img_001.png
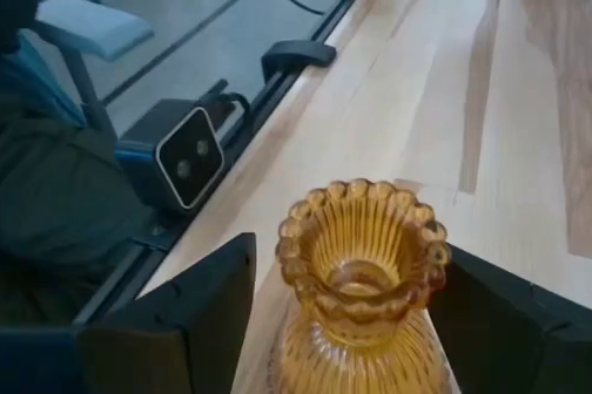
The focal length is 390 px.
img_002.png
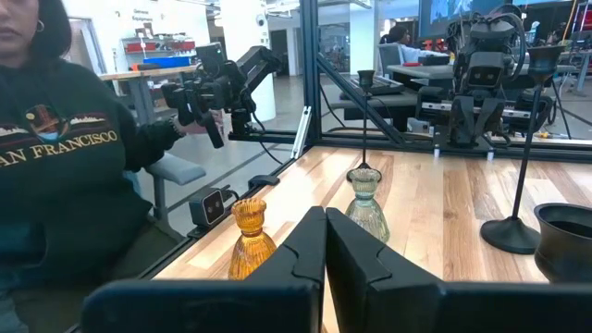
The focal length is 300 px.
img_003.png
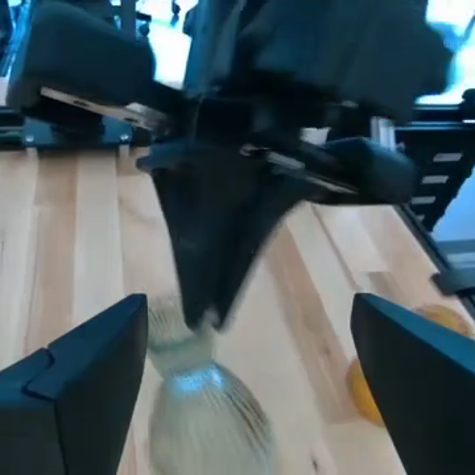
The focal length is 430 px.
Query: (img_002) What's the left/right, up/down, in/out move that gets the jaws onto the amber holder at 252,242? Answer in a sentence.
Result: The hand-frame displacement from the fingertips to the amber holder at 252,242 is 6.1 cm left, 13.8 cm down and 18.8 cm forward.
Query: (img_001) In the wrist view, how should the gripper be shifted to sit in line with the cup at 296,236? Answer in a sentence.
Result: The horizontal and vertical correction to target the cup at 296,236 is 1.2 cm left and 1.2 cm up.
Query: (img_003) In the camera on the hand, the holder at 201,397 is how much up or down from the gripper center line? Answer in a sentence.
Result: The end-effector-frame vertical offset from the gripper line to the holder at 201,397 comes out to 17.1 cm down.
